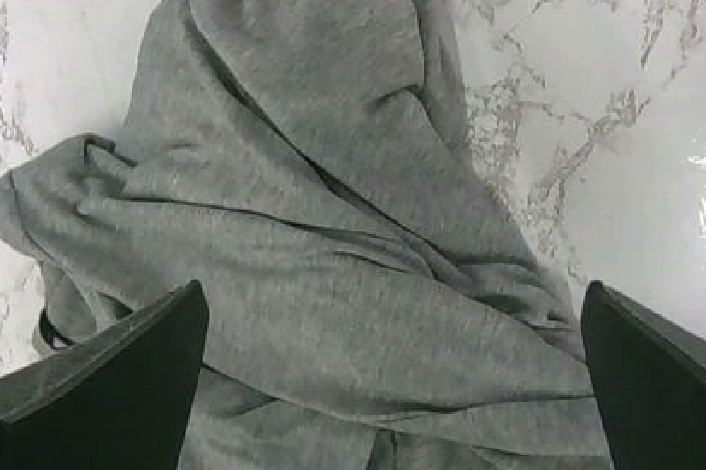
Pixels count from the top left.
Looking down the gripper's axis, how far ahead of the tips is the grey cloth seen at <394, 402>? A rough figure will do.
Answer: I'd say 32mm.
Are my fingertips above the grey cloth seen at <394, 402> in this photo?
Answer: Yes.
